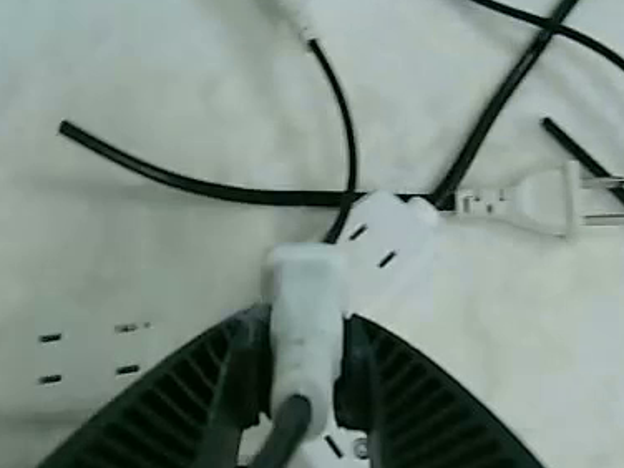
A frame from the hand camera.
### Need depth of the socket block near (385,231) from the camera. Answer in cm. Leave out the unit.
21.7

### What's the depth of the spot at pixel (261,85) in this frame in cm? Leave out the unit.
26.3

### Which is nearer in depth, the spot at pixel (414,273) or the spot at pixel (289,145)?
spot at pixel (414,273)

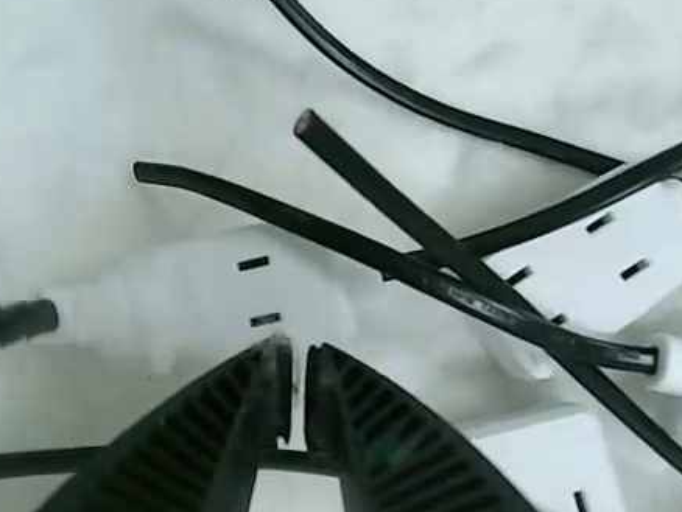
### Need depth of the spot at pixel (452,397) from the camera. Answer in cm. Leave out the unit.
16.0

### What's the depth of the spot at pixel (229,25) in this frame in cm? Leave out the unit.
18.1

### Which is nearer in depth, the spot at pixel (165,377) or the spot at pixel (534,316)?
spot at pixel (534,316)

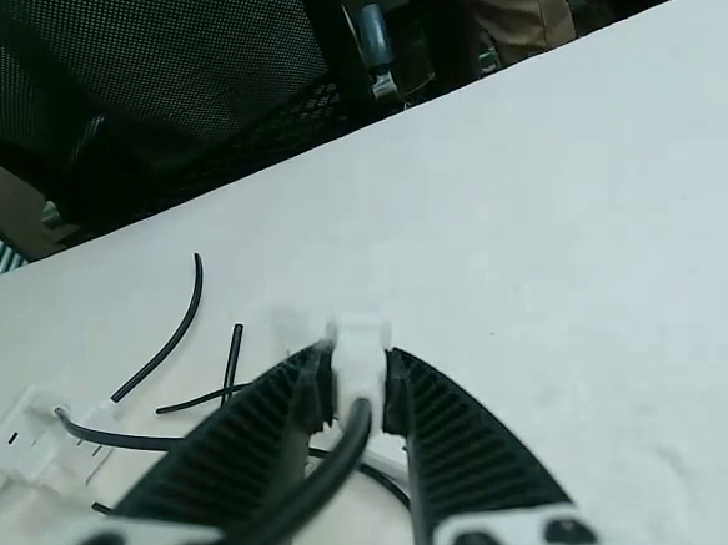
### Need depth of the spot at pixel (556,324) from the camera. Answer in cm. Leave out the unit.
27.1

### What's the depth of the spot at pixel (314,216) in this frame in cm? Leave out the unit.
38.4

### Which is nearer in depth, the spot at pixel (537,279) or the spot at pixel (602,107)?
spot at pixel (537,279)

